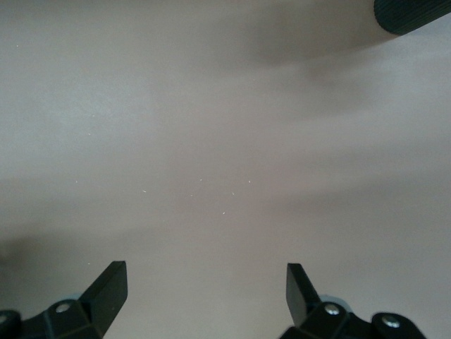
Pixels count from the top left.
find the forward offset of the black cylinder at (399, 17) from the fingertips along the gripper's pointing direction 25.9 cm or so.
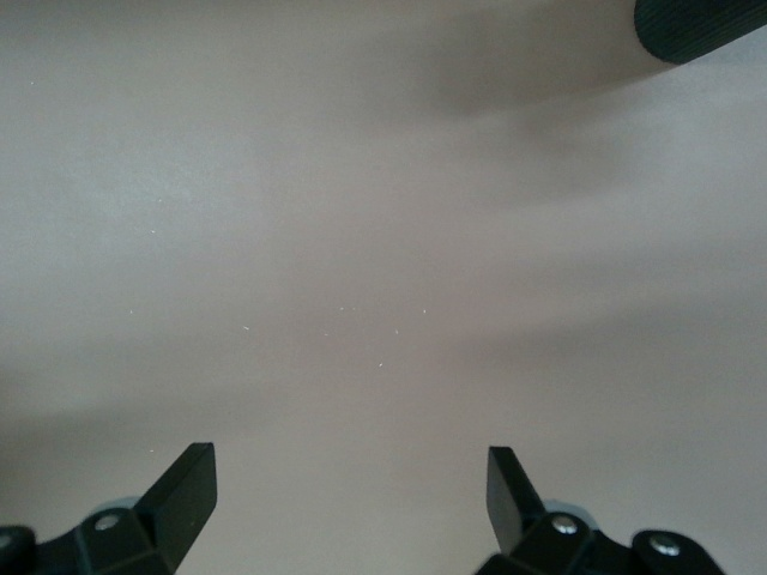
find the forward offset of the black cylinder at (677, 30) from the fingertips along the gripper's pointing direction 25.7 cm or so.
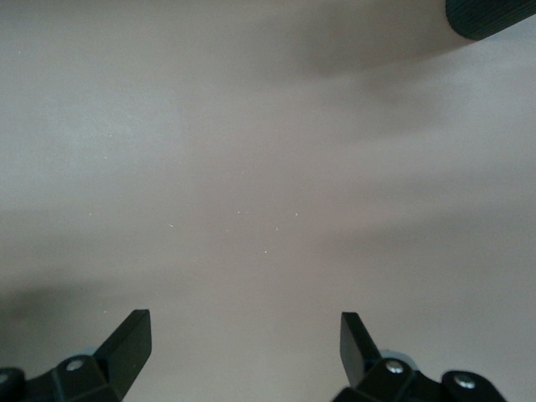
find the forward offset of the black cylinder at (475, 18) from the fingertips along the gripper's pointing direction 25.8 cm or so.
